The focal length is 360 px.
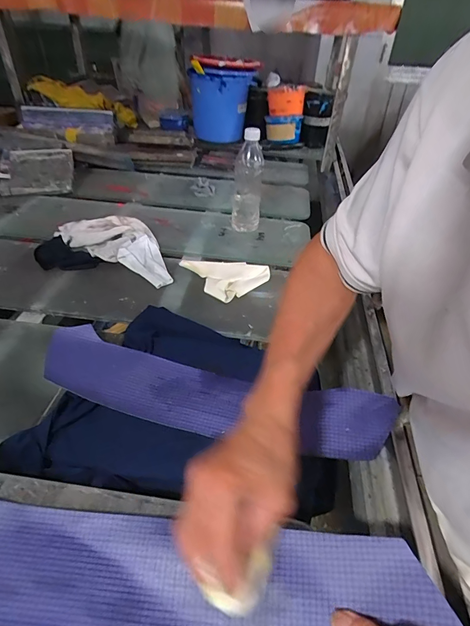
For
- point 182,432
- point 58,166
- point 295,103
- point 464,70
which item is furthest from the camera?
point 295,103

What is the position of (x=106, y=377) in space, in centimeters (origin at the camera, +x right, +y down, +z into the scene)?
(-16.3, 8.2, 46.1)

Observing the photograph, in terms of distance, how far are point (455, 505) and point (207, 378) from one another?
0.958 ft

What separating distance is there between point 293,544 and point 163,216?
0.701m

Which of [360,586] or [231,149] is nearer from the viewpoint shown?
[360,586]

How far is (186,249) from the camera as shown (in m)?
0.731

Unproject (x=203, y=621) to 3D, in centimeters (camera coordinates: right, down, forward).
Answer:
(-2.5, 24.3, 28.6)

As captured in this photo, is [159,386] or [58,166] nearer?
[159,386]

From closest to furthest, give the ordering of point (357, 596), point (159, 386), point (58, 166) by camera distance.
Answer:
point (357, 596), point (159, 386), point (58, 166)

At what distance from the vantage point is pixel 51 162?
911 mm

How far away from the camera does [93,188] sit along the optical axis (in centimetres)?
92.9

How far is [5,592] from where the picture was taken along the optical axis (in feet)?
0.977

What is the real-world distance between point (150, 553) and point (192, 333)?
0.288 meters

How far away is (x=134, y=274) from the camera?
2.141ft

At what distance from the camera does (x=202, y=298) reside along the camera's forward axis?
0.606 metres

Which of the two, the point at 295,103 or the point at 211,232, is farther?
the point at 295,103

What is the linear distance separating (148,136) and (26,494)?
0.942 meters

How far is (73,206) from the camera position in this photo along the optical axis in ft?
2.899

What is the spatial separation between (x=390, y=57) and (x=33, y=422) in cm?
233.4

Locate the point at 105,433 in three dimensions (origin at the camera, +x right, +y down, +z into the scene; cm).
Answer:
(-14.8, 13.7, 41.4)

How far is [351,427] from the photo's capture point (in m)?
0.412

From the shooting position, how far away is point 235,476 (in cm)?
26.1

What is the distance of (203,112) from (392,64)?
1.487m
